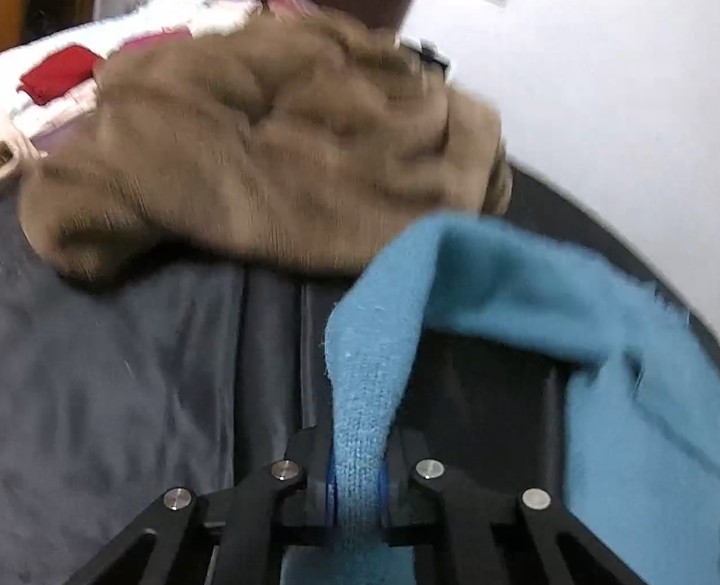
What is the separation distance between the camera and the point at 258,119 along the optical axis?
17.8 centimetres

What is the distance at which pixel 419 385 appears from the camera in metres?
0.174

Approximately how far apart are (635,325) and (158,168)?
41.8 centimetres

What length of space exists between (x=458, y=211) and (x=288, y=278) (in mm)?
99

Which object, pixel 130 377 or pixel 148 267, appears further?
pixel 148 267

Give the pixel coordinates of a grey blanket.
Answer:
(47, 379)

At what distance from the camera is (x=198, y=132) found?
0.507 ft

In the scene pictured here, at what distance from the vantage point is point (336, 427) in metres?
0.092

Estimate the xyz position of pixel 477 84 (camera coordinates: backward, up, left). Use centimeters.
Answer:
(-89.4, 63.3, -35.3)

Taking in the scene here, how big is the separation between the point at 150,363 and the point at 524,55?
1118mm

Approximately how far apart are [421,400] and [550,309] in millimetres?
109

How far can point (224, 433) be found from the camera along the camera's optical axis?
0.423 feet

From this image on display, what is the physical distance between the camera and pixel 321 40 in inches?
6.84

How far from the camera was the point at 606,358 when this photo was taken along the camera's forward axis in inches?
8.81

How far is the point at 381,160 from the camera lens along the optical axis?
17.6 cm

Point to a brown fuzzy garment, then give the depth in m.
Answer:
[276, 150], 0.175 m

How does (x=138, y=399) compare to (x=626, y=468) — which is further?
(x=626, y=468)

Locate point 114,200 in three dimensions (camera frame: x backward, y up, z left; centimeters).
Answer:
(-13.8, 4.7, 11.8)

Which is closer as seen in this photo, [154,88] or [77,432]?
[77,432]
